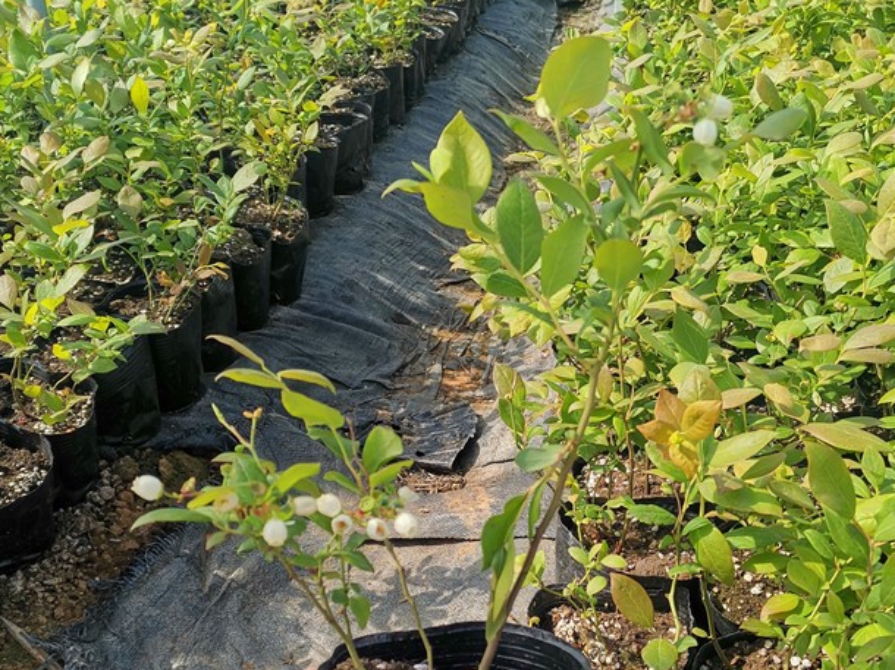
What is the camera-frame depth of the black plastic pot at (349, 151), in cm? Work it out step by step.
Opposite edges: (342, 109), (358, 191)
True size across the line of sight ≈ 18.0 cm
Apparent size = √((358 − 342)² + (191 − 109)²) = 84 px
Focal length ≈ 1030 px
Depth = focal length × true size / apparent size = 1030 × 18.0 / 84 = 220.7 cm
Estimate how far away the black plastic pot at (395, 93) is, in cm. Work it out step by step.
Opposite edges: (391, 63), (401, 124)
True size across the line of sight ≈ 15.9 cm
Apparent size = √((401 − 391)² + (124 − 63)²) = 62 px
Depth = focal length × true size / apparent size = 1030 × 15.9 / 62 = 264.1 cm
